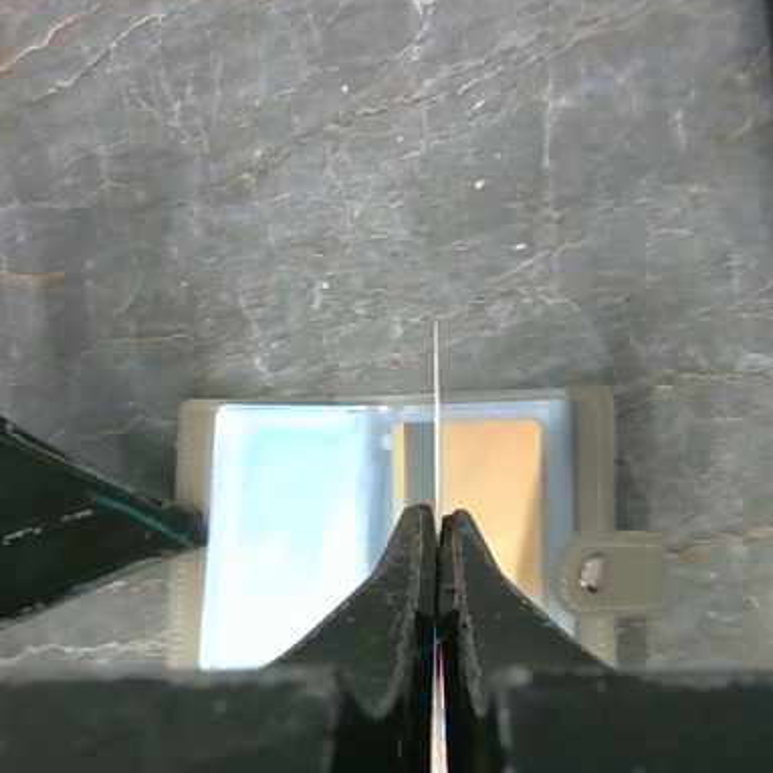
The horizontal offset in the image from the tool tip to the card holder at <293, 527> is 0.050 m left.
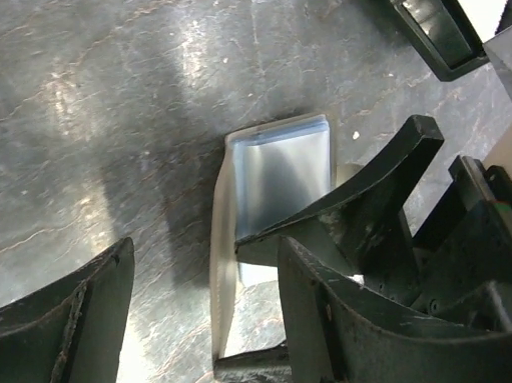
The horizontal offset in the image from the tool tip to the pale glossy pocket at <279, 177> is 0.045 m right.
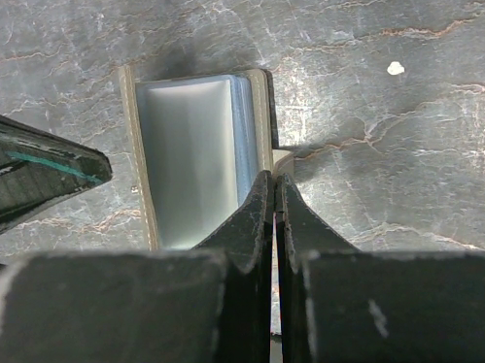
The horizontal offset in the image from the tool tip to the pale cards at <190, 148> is 0.045 m left.
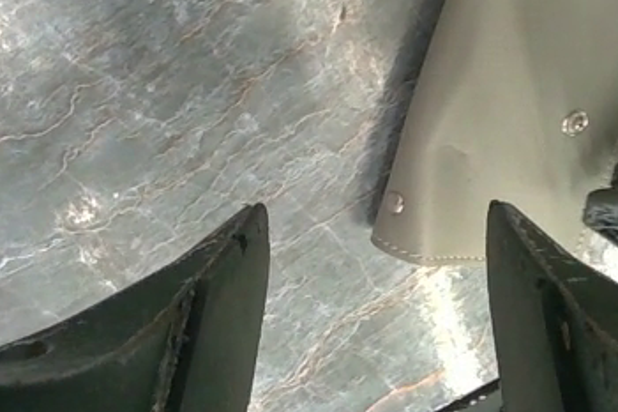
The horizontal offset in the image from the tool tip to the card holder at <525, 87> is 0.044 m right.
